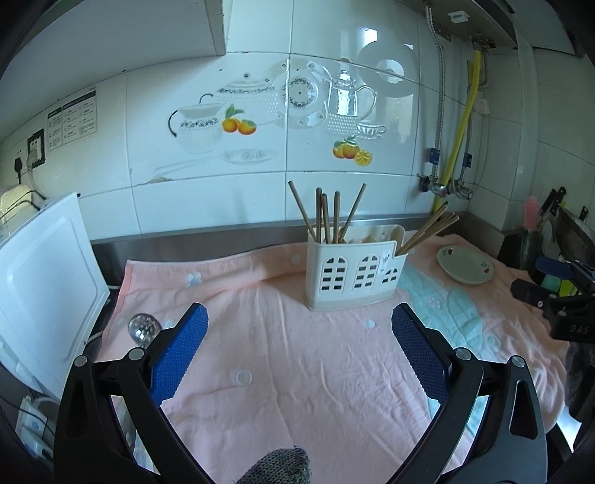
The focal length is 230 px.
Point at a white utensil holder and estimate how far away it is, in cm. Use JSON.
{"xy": [344, 274], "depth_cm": 38.6}
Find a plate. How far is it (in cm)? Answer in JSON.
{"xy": [468, 266], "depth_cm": 52.6}
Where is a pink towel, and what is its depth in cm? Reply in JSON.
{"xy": [333, 387], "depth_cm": 27.4}
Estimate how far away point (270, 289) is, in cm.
46.2
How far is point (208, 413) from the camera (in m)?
0.218
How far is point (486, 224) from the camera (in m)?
0.569
